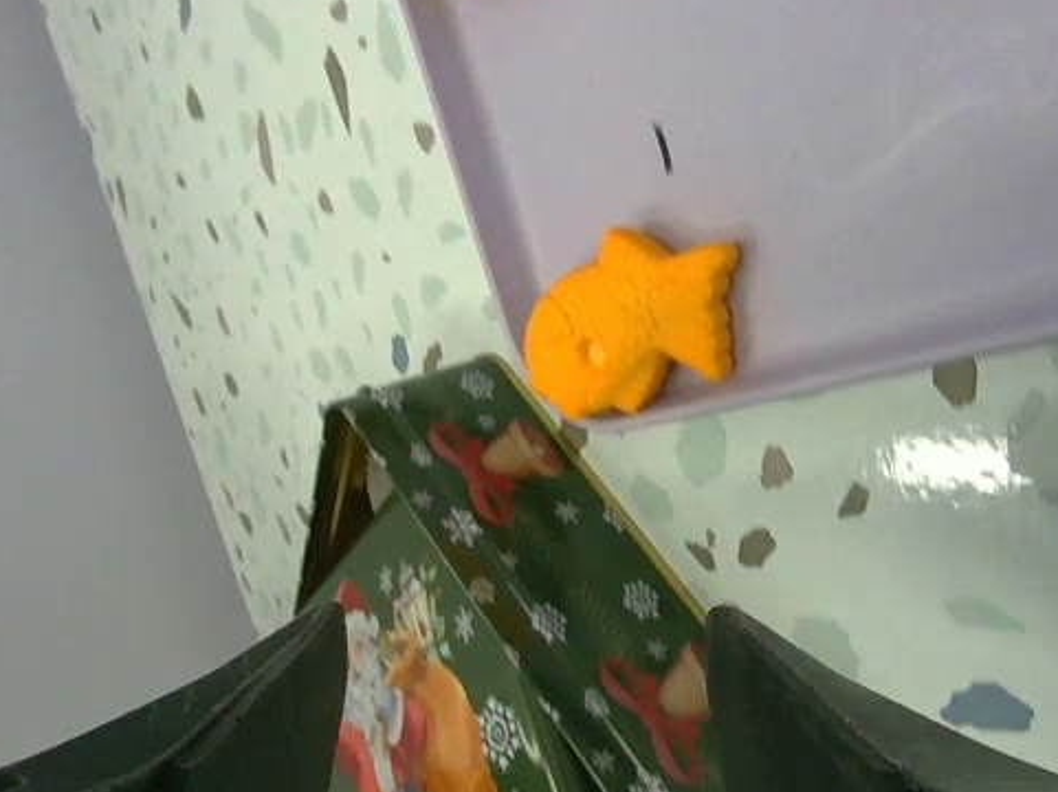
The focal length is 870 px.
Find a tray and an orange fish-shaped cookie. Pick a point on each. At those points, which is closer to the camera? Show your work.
Tray: at (957, 170), depth: about 14.1 cm
Orange fish-shaped cookie: at (634, 313), depth: about 19.1 cm
Comparison: 14.1 < 19.1
Closer to the camera: tray
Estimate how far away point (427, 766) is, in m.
0.249
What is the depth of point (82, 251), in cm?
59.9
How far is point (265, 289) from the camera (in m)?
0.397
